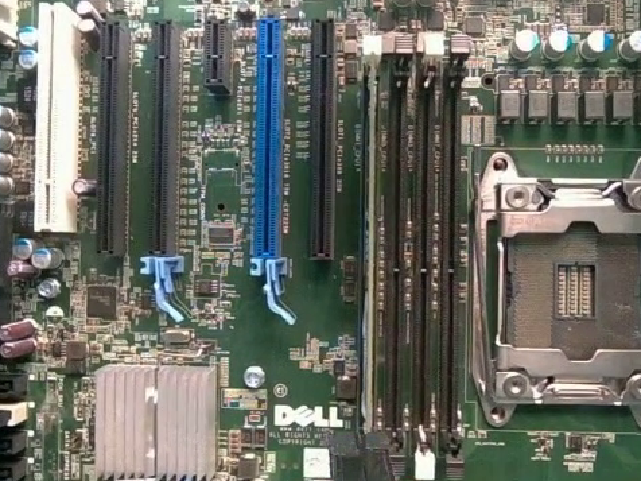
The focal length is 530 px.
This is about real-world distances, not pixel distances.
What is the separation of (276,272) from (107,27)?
113 mm

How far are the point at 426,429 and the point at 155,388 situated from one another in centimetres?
10.3

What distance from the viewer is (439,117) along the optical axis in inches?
7.93

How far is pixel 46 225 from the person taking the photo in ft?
0.65

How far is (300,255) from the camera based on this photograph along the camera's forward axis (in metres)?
0.21

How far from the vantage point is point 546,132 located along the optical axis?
0.656 feet

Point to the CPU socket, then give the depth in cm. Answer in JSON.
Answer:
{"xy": [575, 280], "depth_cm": 19.6}

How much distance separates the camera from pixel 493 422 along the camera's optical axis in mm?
198

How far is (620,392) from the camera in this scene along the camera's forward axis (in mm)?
191

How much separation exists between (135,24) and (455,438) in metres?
0.20

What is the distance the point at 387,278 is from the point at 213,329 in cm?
7.0

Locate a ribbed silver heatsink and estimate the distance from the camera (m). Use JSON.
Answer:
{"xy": [154, 422], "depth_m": 0.201}

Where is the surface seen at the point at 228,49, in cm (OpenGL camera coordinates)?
(-3.5, 7.3, -20.4)

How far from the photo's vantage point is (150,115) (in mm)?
212

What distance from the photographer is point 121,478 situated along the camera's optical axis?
0.666 feet

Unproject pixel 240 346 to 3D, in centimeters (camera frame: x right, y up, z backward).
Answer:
(-3.1, -4.1, -20.7)
